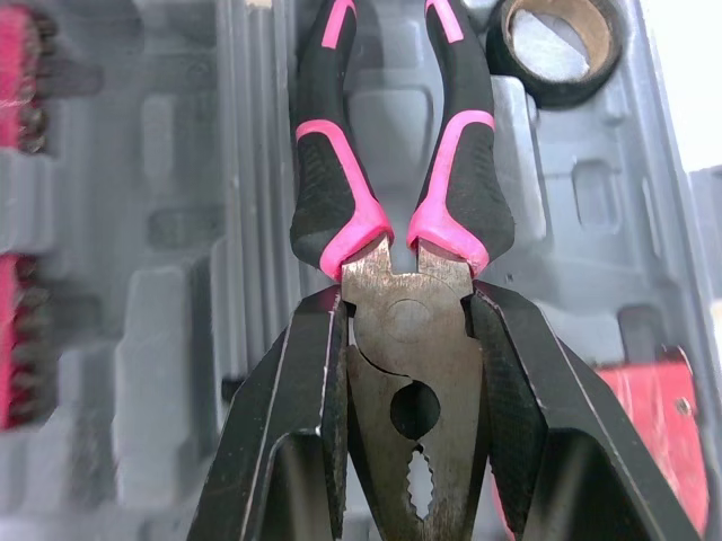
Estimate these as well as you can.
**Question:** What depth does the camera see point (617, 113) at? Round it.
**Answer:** That's 13 centimeters.

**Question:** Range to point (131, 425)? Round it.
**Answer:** Looks like 12 centimeters.

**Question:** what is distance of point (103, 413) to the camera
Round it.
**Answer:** Maybe 12 centimeters.

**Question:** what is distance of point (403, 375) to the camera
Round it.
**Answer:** Roughly 8 centimeters.

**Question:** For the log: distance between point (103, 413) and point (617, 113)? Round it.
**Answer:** roughly 17 centimeters

